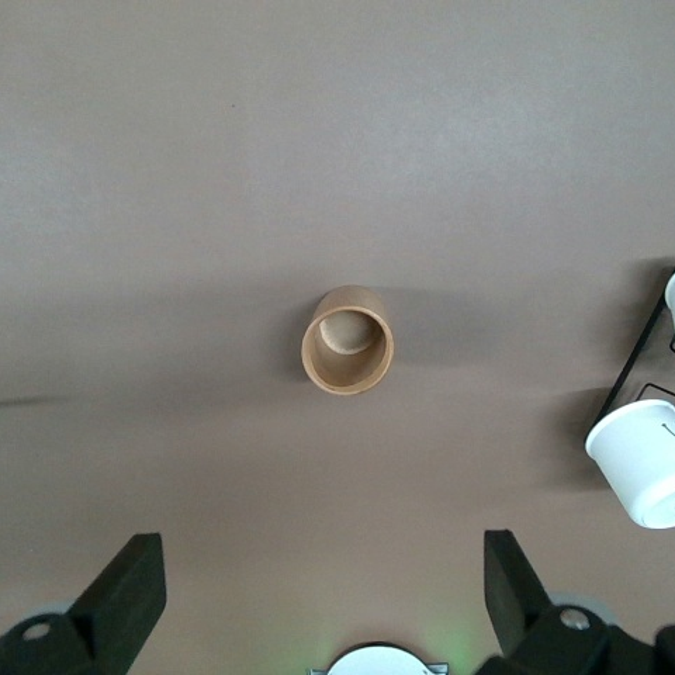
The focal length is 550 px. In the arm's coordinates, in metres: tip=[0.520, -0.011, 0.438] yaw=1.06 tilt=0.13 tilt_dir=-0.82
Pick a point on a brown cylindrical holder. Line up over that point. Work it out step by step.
Brown cylindrical holder: at (348, 341)
Where the gripper would land: (363, 298)
Offset right in the picture ≈ -0.016 m
Offset up in the picture ≈ -0.042 m
Picture right, in the arm's axes = (cos(yaw), sin(yaw)) = (cos(1.06), sin(1.06)) = (0.489, 0.872)
Picture up, in the arm's axes = (-sin(yaw), cos(yaw)) = (-0.872, 0.489)
Move = offset right * picture right + offset up * picture up = -0.016 * (0.489, 0.872) + (-0.042) * (-0.872, 0.489) = (0.029, -0.034) m
Target = tip + move = (0.520, -0.011) + (0.029, -0.034) = (0.549, -0.045) m
Length of the move = sqrt(0.029^2 + (-0.034)^2) = 0.045 m
Already lined up (within 0.02 m)? 0.045 >= 0.02, so no
